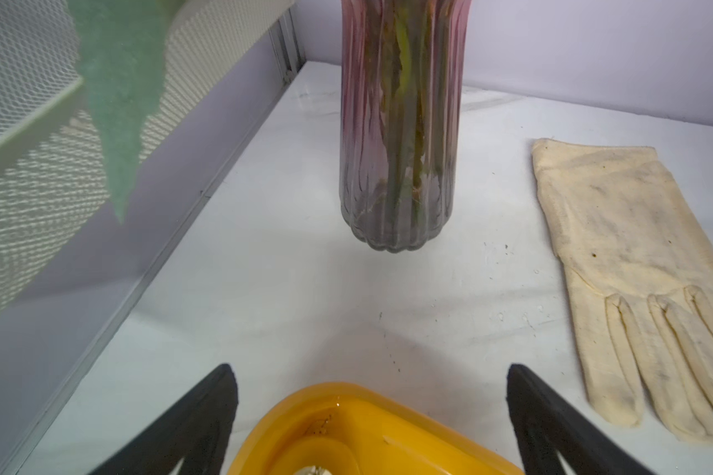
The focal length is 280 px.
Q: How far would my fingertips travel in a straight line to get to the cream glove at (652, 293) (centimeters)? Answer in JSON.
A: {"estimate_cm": 25.8}
